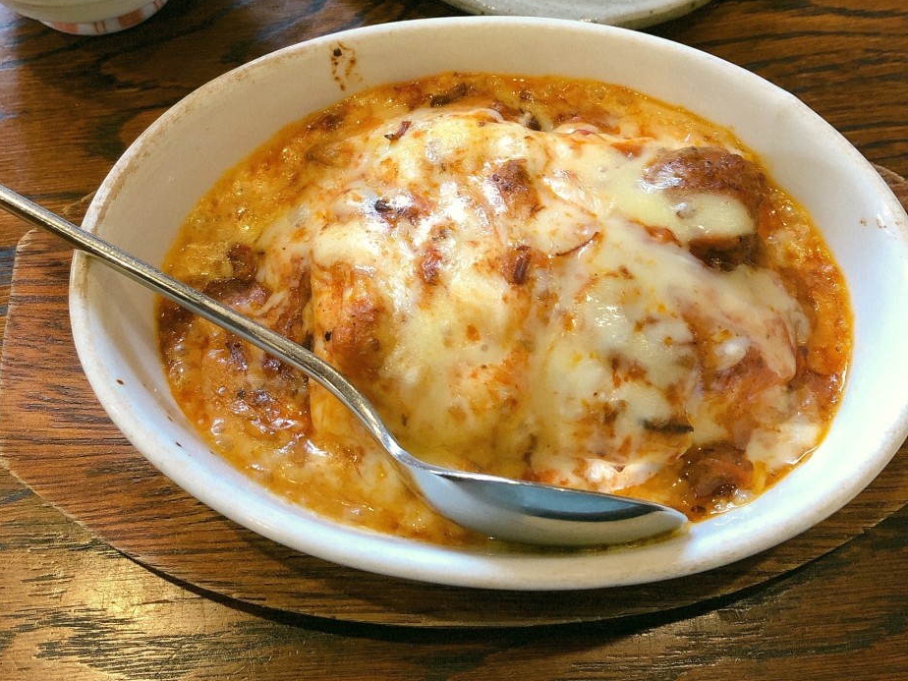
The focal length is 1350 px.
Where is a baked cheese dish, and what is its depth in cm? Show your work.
Location: (512, 300)
Opposite edges: (164, 305), (849, 314)
Size in the image = √((849 - 164)² + (314 - 305)²) = 685 px
Actual size ≈ 15.5 cm
Depth = focal length · actual size / size in the image = 1350 · 15.5 / 685 = 30.5 cm
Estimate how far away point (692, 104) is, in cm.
34.3
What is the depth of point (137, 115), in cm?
38.6
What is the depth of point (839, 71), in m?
0.40
